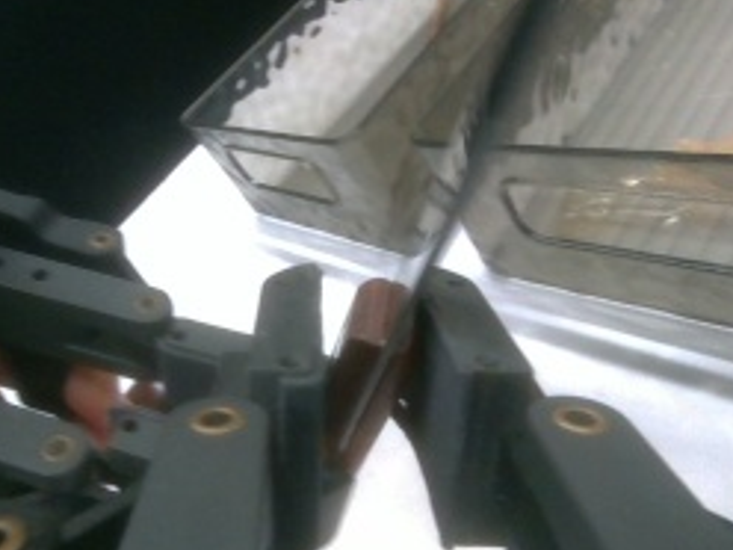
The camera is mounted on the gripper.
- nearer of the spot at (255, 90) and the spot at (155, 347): spot at (155, 347)
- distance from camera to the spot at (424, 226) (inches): 12
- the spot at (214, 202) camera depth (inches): 17
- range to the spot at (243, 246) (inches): 15
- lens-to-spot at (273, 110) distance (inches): 16
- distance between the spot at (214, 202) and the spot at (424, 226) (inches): 8
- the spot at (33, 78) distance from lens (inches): 32
